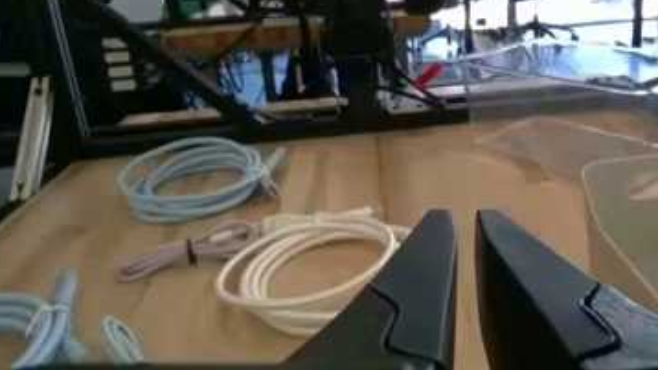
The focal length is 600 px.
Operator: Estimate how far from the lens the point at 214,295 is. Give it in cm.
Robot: 46.1 cm from the camera.
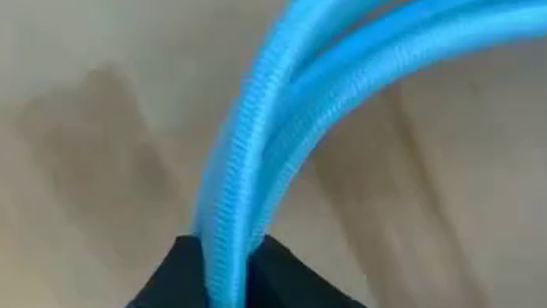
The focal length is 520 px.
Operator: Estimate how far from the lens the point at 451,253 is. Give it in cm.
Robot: 13.4 cm from the camera.
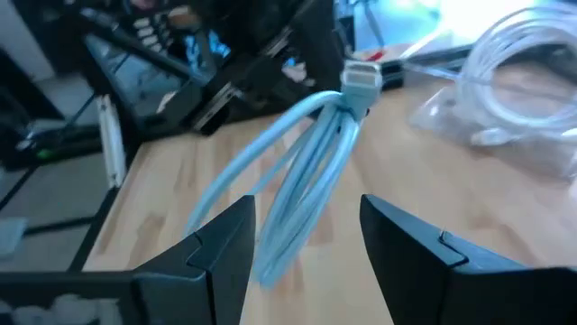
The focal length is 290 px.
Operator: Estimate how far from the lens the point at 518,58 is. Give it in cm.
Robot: 50.6 cm from the camera.
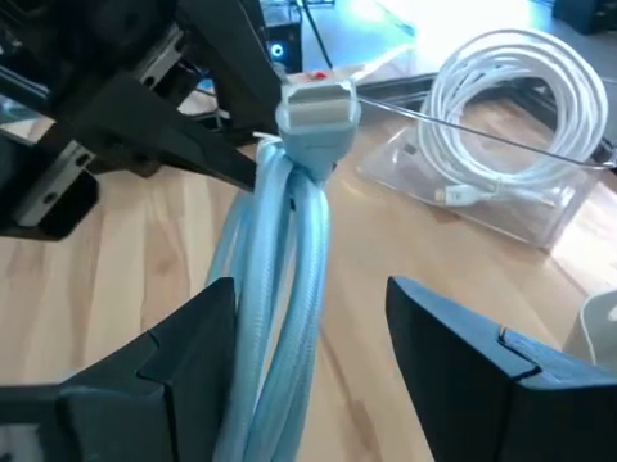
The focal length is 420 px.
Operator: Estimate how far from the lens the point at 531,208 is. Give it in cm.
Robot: 38.9 cm from the camera.
